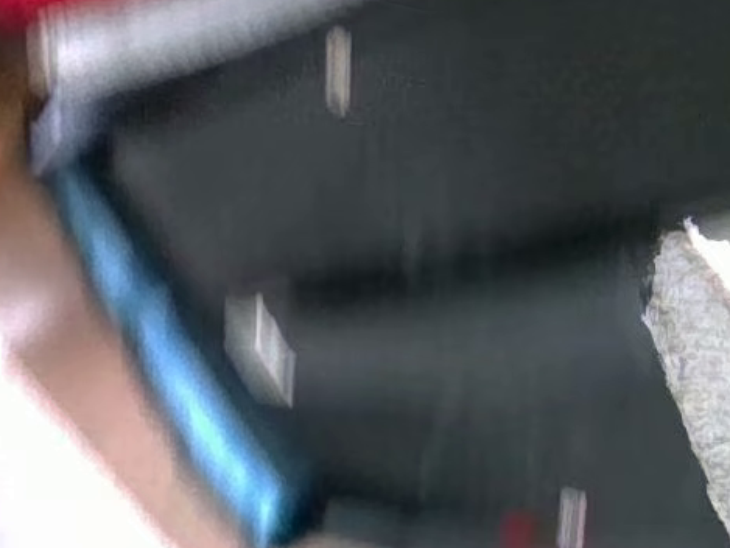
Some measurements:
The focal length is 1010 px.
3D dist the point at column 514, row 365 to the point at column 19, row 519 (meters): 0.840
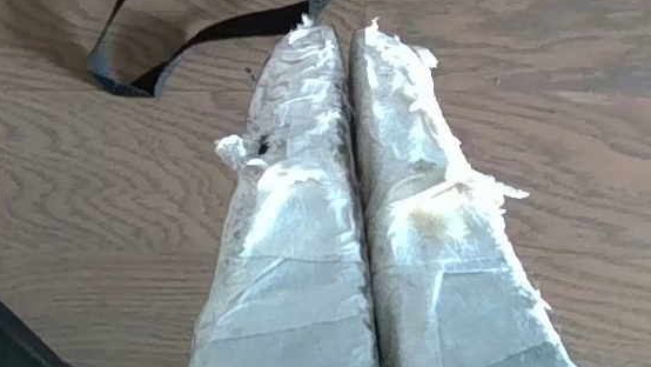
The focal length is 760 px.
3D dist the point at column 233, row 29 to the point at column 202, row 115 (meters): 0.072
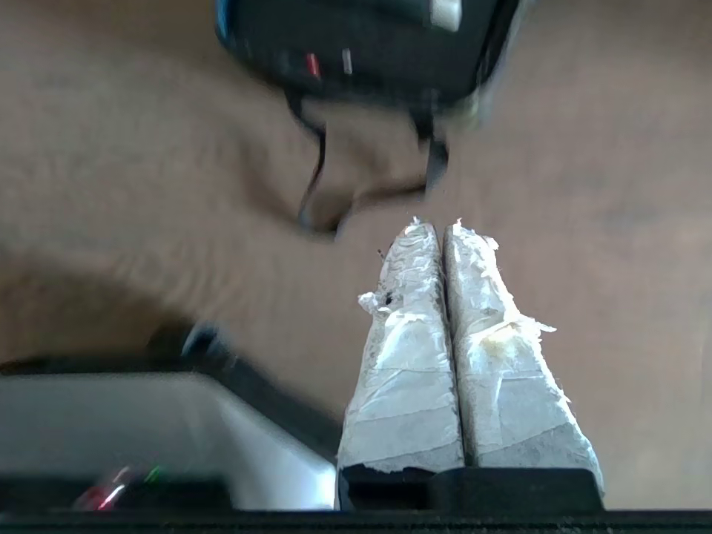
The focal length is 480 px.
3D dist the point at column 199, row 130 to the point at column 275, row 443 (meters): 0.434
